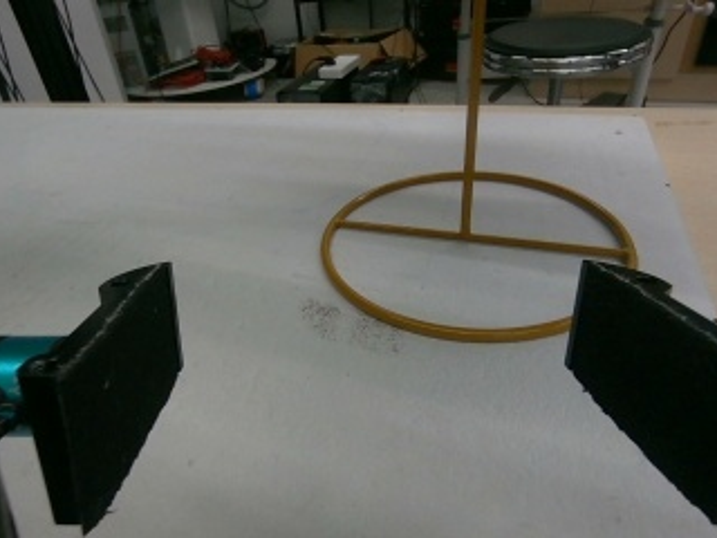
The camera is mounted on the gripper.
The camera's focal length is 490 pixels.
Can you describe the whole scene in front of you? My two black gripper fingers frame a table with a white covering, on which a mustard-coloured round wire base with a vertical rod is standing. There are some dark specks on the white surface near the ring. Behind the table are a round dark-topped stool, a cardboard box and assorted equipment.
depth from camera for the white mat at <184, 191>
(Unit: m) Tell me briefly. Roughly 0.353 m.
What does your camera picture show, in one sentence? It shows a yellowish-brown ring-shaped stand with an upright rod on a white-covered table, seen between two black gripper fingers.
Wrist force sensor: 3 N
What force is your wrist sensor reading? My wrist force sensor is reading 3 N.
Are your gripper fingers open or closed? Wide open
